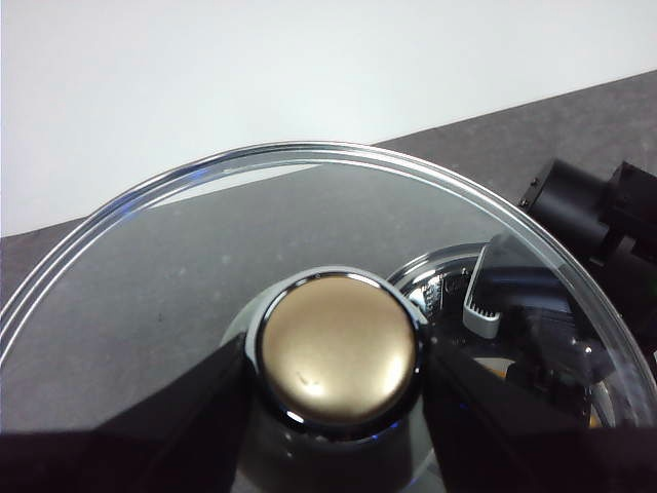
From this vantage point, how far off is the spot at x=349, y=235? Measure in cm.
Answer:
Around 69.5 cm
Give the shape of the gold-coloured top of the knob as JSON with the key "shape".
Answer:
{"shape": "round"}
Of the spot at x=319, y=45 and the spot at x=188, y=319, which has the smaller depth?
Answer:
The spot at x=188, y=319
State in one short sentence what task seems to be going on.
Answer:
A clear lid seems to be being moved off or onto a round container.
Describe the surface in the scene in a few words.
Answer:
A flat, dark grey surface
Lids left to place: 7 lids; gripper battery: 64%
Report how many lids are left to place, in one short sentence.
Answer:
There are 7 lids left to place.
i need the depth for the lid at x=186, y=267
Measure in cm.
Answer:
Around 69.7 cm
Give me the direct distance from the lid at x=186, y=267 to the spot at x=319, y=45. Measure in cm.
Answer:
Around 40.1 cm
